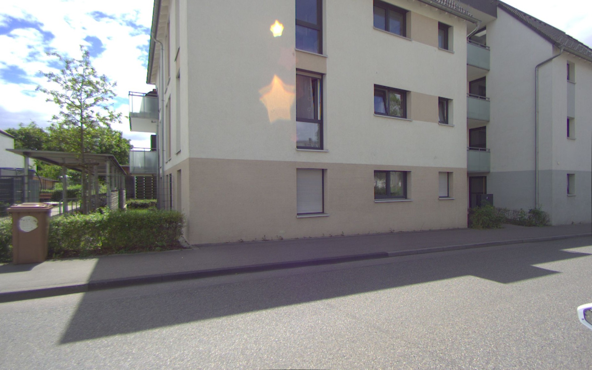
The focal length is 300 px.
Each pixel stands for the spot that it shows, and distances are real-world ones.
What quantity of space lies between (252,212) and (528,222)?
13.9 metres

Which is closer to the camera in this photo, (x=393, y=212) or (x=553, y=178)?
(x=393, y=212)

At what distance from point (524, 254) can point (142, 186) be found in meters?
25.0

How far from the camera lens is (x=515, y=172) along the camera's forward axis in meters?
16.4

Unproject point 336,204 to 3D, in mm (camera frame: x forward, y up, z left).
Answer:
(9644, -521, -1208)

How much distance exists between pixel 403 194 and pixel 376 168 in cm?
156

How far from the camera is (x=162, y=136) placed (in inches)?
514

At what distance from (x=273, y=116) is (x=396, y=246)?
4.74 metres

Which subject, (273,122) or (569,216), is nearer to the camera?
(273,122)

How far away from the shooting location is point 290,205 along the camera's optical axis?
8.86 meters

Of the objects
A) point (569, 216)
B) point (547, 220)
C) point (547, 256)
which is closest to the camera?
point (547, 256)

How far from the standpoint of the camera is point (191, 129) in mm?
7519

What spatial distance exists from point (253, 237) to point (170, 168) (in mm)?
4358

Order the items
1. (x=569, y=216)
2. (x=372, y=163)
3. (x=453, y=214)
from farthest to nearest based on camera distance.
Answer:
1. (x=569, y=216)
2. (x=453, y=214)
3. (x=372, y=163)

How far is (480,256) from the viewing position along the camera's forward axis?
732 centimetres

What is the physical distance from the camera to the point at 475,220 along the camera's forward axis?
41.3 ft

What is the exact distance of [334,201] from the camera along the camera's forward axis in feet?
31.5

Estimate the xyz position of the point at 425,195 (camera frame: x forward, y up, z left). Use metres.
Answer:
(11.64, -0.32, -4.89)

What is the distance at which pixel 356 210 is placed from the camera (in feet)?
33.0

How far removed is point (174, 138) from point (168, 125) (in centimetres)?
260

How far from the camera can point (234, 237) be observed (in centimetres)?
809

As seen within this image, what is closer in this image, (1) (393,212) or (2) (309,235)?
(2) (309,235)

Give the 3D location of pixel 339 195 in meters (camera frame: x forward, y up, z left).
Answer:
(9.68, -0.25, -1.30)
